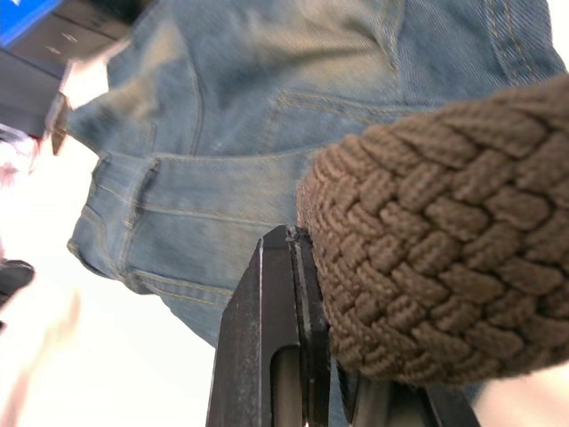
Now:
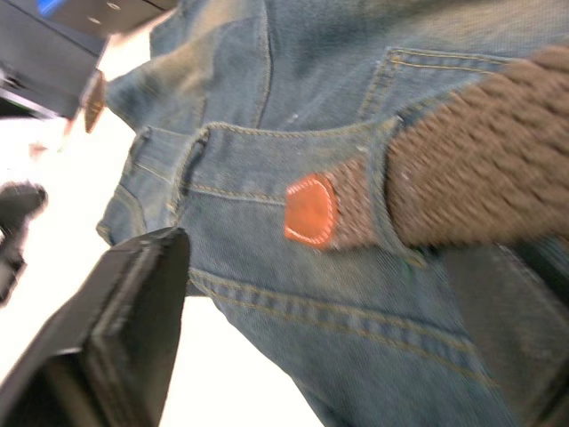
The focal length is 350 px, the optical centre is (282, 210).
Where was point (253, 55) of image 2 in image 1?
[188, 92]
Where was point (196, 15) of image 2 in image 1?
[146, 47]
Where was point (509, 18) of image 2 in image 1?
[352, 71]
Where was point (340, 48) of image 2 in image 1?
[249, 88]
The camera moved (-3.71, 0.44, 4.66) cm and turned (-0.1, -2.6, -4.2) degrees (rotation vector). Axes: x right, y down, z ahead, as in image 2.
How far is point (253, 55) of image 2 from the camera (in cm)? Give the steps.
Match in image 1: (188, 92)
Lens distortion: small
Without the rotation = (188, 92) rotated by (0.1, 2.6, 4.2) degrees = (214, 87)
Disparity in x = 214 − 253 = -39 px
Pixels from centre = 214 − 282 = -68 px
Depth = (focal length × move right − pixels from centre × move ahead) ÷ disparity = (350 × (-3.71) − (-68) × 4.66) ÷ (-39) = (-1298.5 − (-316.88)) ÷ (-39) = -981.62 ÷ (-39) = 25.2 cm
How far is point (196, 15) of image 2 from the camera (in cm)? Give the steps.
Match in image 1: (146, 47)
Lens distortion: small
Without the rotation = (146, 47) rotated by (0.1, 2.6, 4.2) degrees = (176, 40)
Disparity in y = 40 − 15 = 25 px
Pixels from centre = 40 − 210 = -170 px
Depth = (focal length × move down − pixels from centre × move ahead) ÷ disparity = (350 × 0.44 − (-170) × 4.66) ÷ 25 = (154 − (-792.2)) ÷ 25 = 946.2 ÷ 25 = 37.8 cm
